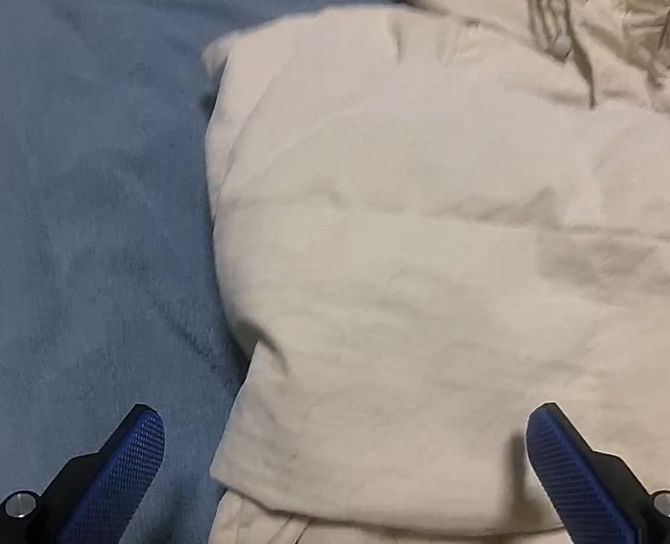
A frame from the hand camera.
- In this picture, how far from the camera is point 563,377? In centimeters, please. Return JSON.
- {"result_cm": 12.3}
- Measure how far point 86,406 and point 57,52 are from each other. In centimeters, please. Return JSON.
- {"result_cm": 29.9}
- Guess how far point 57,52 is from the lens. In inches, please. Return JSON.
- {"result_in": 11.5}
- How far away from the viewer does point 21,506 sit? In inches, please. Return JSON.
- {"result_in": 2.4}
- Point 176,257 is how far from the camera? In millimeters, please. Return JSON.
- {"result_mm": 196}
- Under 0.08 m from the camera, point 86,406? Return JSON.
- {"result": false}
